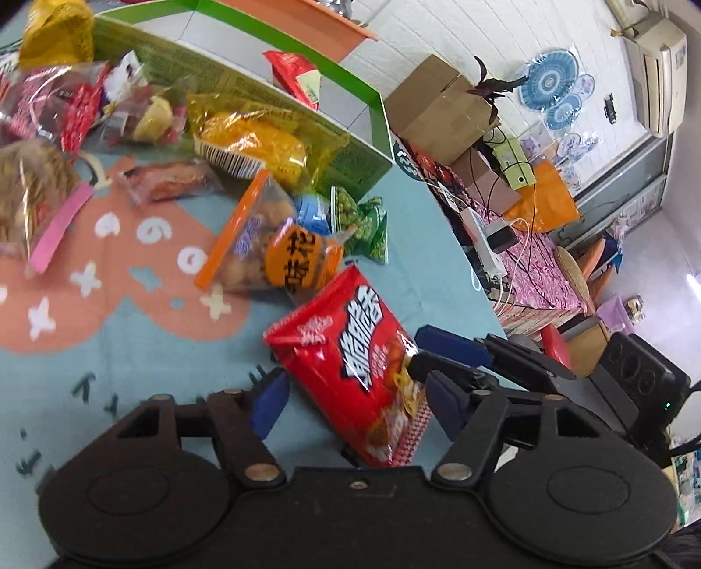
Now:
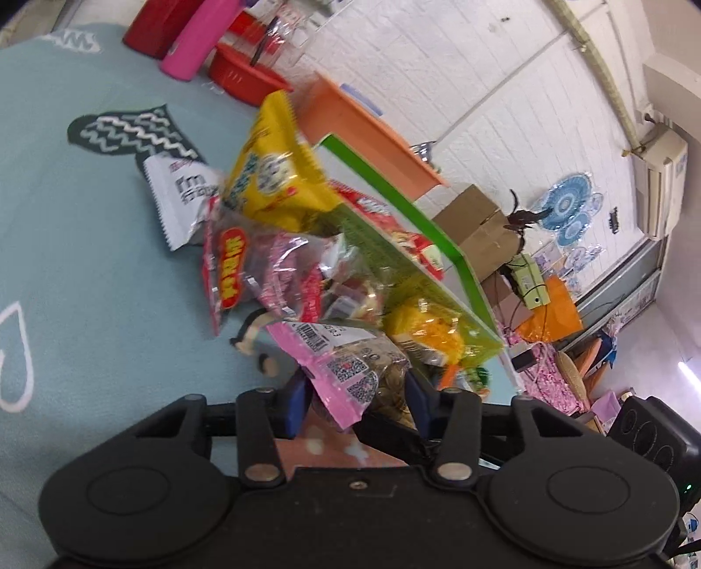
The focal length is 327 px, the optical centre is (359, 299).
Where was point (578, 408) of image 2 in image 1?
[582, 309]
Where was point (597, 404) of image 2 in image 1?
[603, 308]
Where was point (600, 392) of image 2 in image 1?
[606, 296]
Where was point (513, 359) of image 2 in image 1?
[488, 237]
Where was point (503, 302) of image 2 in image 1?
[480, 179]
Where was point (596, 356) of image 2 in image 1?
[600, 257]
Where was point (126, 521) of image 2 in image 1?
on the gripper
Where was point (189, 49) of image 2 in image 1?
out of view
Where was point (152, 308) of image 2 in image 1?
out of view
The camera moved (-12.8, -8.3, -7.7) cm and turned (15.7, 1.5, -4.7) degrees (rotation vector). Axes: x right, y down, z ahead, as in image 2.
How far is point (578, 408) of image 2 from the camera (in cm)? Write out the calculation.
In image 1: (582, 309)
Lens distortion: too large to triangulate
Estimated depth ≈ 158.8 cm
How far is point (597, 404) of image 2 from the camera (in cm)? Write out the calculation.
In image 1: (603, 308)
Lens distortion: too large to triangulate
Estimated depth ≈ 208.4 cm
